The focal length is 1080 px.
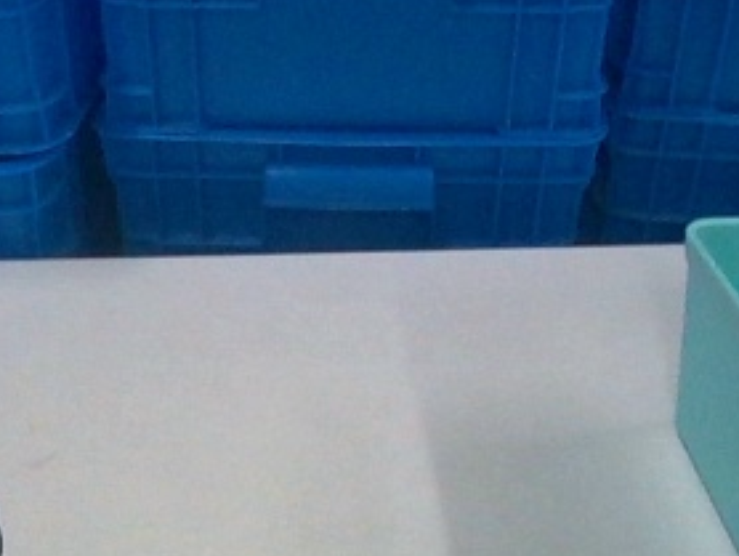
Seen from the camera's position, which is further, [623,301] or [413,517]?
[623,301]

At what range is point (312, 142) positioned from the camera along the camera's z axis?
0.65m

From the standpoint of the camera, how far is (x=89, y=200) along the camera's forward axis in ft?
2.21

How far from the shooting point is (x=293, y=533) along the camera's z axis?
1.449 feet

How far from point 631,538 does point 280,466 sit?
15.2 cm

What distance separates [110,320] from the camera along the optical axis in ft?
1.87

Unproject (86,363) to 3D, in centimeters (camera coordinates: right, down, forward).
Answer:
(-14.2, 4.3, 54.0)

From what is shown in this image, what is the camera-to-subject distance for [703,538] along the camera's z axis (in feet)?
1.45

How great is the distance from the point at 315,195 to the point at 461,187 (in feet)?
0.30

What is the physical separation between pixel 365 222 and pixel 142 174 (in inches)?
5.59

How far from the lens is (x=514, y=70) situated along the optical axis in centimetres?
63.4

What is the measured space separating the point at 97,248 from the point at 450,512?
344 mm

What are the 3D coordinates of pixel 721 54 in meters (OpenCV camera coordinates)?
(0.220, -0.140, 0.670)

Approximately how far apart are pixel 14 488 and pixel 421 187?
30.3 cm

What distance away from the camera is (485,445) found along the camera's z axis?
0.49m

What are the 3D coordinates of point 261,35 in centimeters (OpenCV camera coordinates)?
(-6.2, -14.0, 61.8)

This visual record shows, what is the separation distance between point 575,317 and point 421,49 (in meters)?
0.18

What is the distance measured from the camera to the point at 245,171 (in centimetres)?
66.0

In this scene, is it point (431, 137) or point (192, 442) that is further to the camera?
point (431, 137)

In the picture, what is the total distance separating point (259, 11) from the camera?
61.0cm
